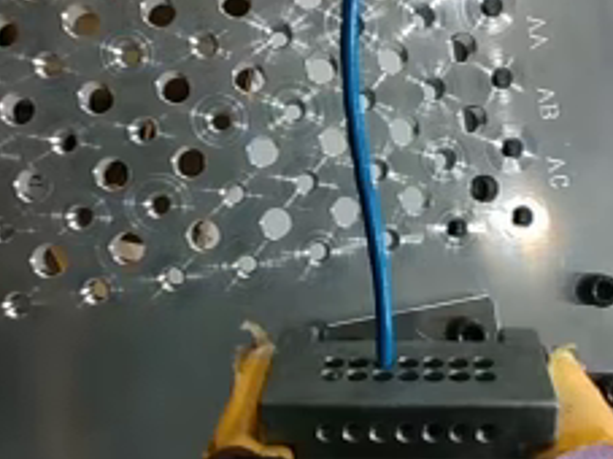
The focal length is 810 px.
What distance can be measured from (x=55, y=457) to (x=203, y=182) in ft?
0.28

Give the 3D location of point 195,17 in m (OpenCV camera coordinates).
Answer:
(-0.029, -0.056, 0.224)

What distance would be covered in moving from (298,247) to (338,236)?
12 millimetres

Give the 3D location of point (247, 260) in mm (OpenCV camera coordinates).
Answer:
(-16, 9, 227)

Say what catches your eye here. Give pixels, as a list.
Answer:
- connector [406,395]

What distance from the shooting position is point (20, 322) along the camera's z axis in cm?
22.4

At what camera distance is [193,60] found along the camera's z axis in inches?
8.84

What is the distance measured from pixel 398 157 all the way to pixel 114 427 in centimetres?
10.7

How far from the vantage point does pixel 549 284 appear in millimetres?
231

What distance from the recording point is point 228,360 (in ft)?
0.74

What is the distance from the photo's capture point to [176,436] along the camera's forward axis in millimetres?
226

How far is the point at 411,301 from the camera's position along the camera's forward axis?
0.751ft

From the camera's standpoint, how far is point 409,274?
22.9cm

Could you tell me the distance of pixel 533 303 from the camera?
231 millimetres

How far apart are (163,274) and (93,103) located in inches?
1.93
